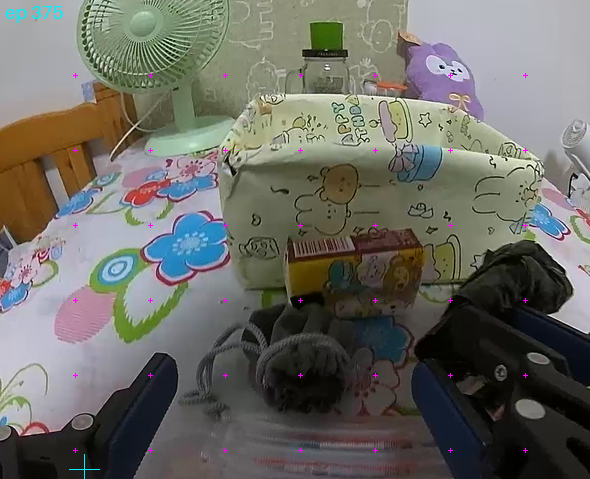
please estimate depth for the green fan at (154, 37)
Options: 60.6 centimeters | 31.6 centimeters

31.6 centimeters

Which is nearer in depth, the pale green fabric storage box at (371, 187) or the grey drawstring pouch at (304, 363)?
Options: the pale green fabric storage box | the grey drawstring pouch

the grey drawstring pouch

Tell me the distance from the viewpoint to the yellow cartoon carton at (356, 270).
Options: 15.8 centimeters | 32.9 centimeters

15.8 centimeters

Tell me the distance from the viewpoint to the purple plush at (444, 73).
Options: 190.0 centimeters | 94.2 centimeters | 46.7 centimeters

46.7 centimeters

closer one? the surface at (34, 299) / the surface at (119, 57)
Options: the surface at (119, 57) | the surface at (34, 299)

the surface at (34, 299)

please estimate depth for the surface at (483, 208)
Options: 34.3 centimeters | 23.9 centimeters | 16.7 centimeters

16.7 centimeters

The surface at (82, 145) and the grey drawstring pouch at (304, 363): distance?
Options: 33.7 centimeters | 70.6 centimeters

70.6 centimeters

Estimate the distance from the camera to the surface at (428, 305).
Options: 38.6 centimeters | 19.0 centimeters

19.0 centimeters

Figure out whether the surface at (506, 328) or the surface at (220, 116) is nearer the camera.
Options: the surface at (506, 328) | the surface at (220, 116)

the surface at (506, 328)

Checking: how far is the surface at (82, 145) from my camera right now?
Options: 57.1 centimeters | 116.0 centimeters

57.1 centimeters

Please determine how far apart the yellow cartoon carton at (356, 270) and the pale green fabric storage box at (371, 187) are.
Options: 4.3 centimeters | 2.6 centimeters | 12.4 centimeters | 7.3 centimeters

4.3 centimeters

